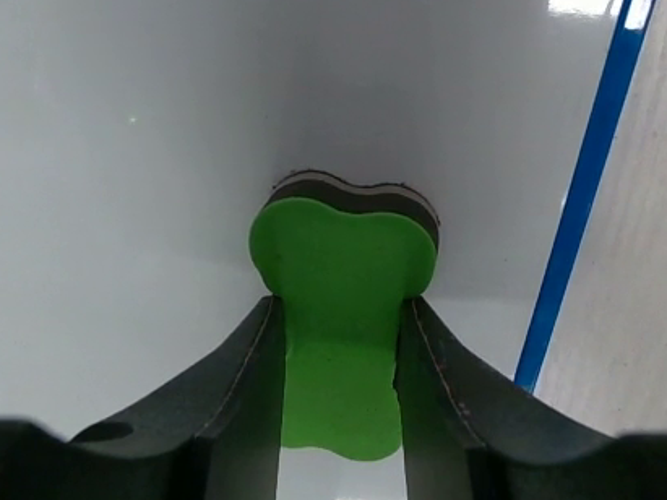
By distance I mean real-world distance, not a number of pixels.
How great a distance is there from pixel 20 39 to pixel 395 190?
93 mm

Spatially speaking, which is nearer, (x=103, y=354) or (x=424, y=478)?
(x=424, y=478)

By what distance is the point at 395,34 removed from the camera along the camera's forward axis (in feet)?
0.425

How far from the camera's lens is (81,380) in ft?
0.646

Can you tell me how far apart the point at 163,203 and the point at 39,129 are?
0.114 ft

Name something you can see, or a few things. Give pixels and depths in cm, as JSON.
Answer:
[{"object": "small green foam eraser block", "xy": [343, 263], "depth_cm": 13.9}]

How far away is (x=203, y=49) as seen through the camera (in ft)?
0.453

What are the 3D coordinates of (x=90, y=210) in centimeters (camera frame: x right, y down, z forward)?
(-6.3, -1.0, 16.5)

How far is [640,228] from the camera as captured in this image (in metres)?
0.139

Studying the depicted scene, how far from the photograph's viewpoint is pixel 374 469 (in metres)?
0.193

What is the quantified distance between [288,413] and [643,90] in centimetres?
11.0

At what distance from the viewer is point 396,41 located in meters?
0.130

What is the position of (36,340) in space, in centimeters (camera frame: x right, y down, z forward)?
(-8.9, 2.7, 19.2)

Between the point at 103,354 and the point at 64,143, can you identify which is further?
the point at 103,354

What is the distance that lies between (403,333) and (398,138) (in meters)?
0.043

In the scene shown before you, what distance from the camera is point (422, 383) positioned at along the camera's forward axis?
3.77 inches

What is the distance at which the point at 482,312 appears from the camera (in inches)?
6.21
